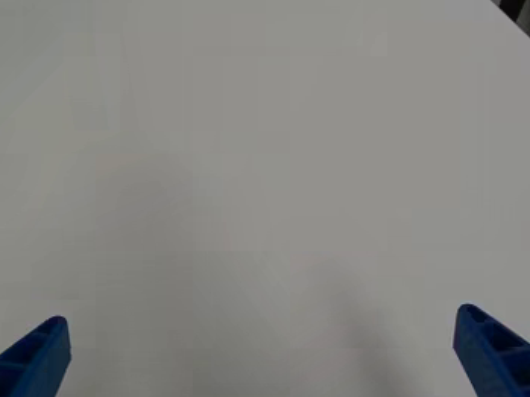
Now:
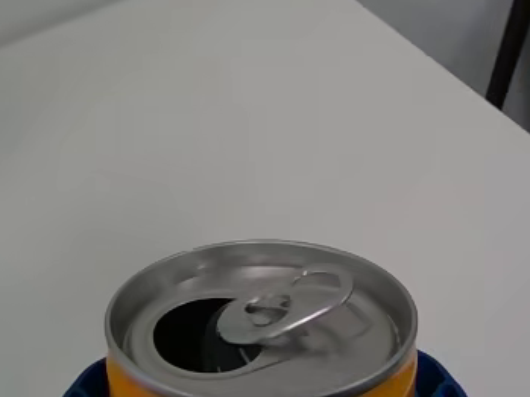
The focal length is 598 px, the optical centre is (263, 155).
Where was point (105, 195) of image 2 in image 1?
out of view
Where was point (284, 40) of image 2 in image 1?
out of view
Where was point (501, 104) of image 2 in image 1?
hidden
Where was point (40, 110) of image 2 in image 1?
out of view
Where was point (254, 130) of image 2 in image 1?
out of view
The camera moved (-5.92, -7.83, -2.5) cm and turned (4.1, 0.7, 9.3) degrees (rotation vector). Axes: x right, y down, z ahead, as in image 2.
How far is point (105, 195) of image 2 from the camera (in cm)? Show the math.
Match in image 1: out of view, so can't triangulate
Depth ≈ 38.5 cm
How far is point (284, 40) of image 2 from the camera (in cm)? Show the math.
Match in image 1: out of view, so can't triangulate
Depth ≈ 47.9 cm
